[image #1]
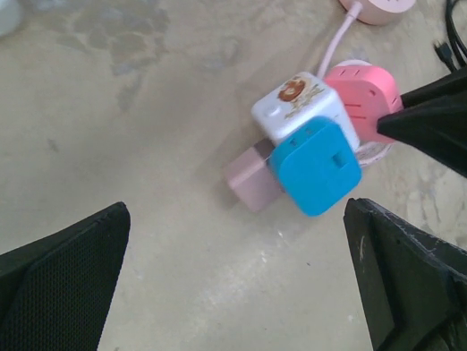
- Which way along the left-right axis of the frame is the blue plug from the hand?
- right
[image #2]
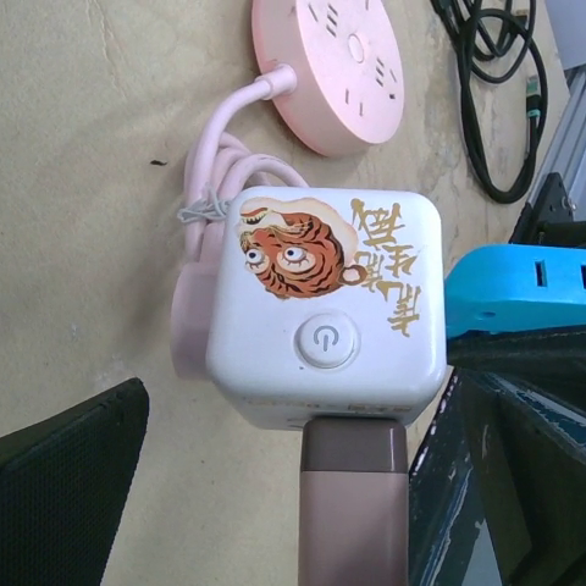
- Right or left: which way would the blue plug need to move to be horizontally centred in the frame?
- left
